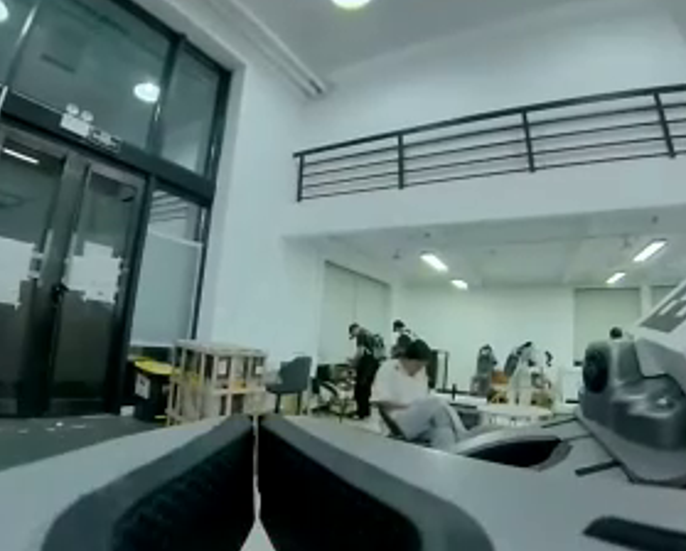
> what is distance of the spot at pixel (x=116, y=306) to the camera
Tell me briefly.
The estimated depth of the spot at pixel (x=116, y=306) from the camera is 3.2 m.
> The spot at pixel (x=234, y=215) to the spot at pixel (x=116, y=306), how far? Tell me briefly.
Between the spot at pixel (x=234, y=215) and the spot at pixel (x=116, y=306), the distance is 1.7 m.
> Less than 2 m from the camera: is that where the spot at pixel (x=406, y=402) is? Yes or no?
No
> Along the viewing direction, how far away is the spot at pixel (x=232, y=185)? Tell me briefly.
Relative to the camera, the spot at pixel (x=232, y=185) sits at a depth of 4.1 m.
> Camera distance of the spot at pixel (x=409, y=431)? Tell me briefly.
The depth of the spot at pixel (x=409, y=431) is 2.5 m.
> What distance is the spot at pixel (x=372, y=175) from the camera at? Tell me briefly.
The spot at pixel (x=372, y=175) has a depth from the camera of 4.8 m.
> How far is the spot at pixel (x=406, y=402) from the spot at pixel (x=372, y=175)? Tell me briefly.
Between the spot at pixel (x=406, y=402) and the spot at pixel (x=372, y=175), the distance is 3.0 m.
